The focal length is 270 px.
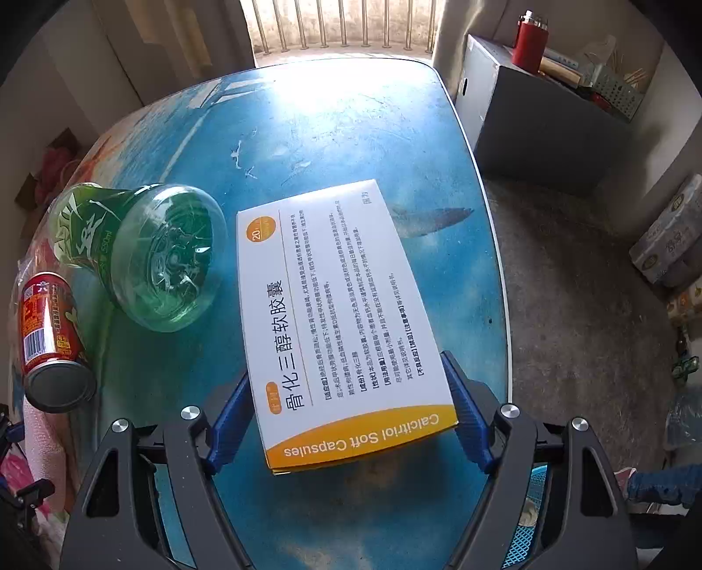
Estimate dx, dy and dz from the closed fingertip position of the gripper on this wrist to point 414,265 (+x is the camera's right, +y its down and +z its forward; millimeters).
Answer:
(34, -50, 10)

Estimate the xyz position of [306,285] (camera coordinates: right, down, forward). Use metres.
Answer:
(-0.016, -0.002, 0.102)

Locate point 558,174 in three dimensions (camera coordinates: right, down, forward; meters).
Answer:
(0.722, -0.398, 0.654)

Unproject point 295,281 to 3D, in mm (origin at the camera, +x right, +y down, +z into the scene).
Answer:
(-21, -3, 103)

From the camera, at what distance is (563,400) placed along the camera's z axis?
49.0 cm

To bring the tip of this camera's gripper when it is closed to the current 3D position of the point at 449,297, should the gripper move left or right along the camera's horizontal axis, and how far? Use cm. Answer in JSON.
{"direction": "right", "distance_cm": 5.1}

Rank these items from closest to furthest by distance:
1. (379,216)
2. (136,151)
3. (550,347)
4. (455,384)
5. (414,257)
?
(455,384) < (379,216) < (414,257) < (136,151) < (550,347)

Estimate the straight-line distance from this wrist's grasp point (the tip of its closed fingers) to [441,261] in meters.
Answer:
0.072

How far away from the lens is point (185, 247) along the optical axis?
0.361 feet

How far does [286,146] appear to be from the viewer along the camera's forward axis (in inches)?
7.18

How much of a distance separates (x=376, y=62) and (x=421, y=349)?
335 mm

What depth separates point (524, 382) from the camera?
1.721ft

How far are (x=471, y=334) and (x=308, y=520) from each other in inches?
4.89

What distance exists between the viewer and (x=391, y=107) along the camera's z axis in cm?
19.7

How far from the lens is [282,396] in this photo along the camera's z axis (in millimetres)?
86

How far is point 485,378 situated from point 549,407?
2.066ft

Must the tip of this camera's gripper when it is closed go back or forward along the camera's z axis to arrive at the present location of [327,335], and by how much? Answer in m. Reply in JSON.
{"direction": "back", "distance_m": 0.035}

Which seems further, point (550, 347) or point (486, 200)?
point (550, 347)

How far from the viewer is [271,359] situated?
0.302 ft

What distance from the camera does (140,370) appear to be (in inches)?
4.93

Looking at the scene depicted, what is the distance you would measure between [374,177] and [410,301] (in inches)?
3.98

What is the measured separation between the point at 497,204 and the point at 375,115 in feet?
2.262

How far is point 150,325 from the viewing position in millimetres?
100

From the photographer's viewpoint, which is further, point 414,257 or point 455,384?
point 414,257

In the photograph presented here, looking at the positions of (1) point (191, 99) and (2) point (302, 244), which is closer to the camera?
(2) point (302, 244)

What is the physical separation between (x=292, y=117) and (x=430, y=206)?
14.8cm

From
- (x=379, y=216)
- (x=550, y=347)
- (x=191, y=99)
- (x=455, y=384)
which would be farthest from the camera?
(x=550, y=347)
